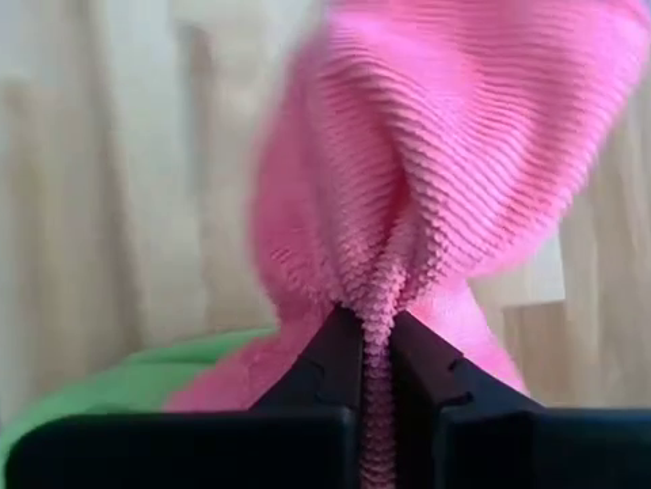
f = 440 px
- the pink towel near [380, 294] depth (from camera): 3.5 in
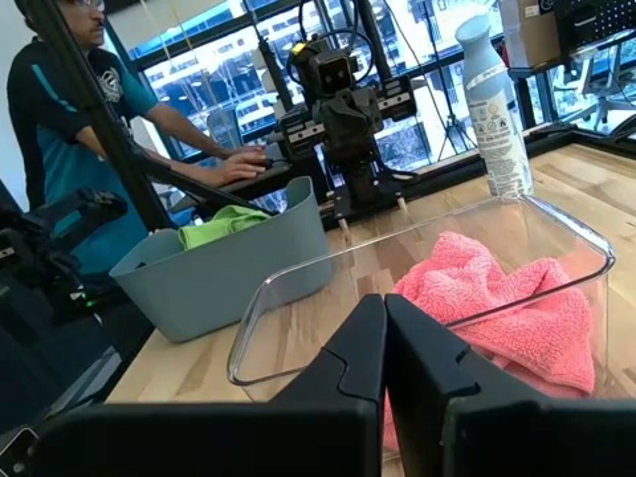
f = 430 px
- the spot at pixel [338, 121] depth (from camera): 21.5 in
